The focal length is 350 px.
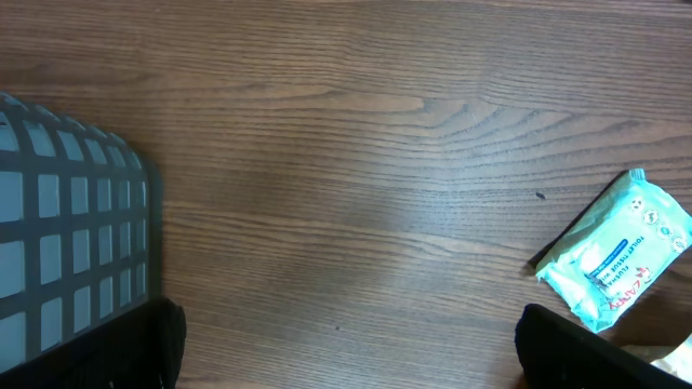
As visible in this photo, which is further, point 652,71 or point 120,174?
point 652,71

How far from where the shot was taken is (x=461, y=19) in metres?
0.316

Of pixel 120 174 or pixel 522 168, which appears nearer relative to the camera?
pixel 120 174

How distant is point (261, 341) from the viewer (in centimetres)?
33.5

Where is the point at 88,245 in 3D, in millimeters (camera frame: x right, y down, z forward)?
(-162, 32, 218)

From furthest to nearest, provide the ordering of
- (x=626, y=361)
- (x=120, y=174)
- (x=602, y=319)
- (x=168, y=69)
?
(x=168, y=69) > (x=602, y=319) > (x=120, y=174) > (x=626, y=361)

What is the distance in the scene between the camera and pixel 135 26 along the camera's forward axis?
0.340 metres

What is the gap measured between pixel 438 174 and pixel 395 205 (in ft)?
0.159

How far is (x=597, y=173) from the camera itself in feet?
1.013

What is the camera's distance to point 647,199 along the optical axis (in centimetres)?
28.7

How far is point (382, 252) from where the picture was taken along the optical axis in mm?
324

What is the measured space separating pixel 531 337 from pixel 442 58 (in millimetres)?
282

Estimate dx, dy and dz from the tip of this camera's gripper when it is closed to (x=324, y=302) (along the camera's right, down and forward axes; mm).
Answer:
(-20, 67, 234)

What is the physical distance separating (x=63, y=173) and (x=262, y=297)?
7.59 inches

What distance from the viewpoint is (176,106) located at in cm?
33.8

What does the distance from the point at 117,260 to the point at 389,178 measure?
0.226 m

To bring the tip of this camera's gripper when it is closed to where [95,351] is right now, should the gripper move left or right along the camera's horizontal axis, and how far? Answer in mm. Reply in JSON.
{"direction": "left", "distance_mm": 47}

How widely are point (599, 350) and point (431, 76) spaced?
0.289 metres

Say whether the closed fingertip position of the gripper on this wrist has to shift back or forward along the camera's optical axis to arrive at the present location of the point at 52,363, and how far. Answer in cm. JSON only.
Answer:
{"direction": "back", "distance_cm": 3.5}

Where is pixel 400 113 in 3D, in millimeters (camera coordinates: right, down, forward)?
(49, -74, 321)

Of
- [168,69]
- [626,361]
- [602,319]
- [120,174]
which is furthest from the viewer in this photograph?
[168,69]

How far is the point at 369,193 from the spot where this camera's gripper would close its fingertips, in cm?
23.3

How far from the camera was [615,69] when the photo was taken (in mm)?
306

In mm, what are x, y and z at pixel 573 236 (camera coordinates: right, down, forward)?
(194, 35, 299)

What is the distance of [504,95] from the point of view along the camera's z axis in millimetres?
314

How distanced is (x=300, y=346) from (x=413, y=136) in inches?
8.79
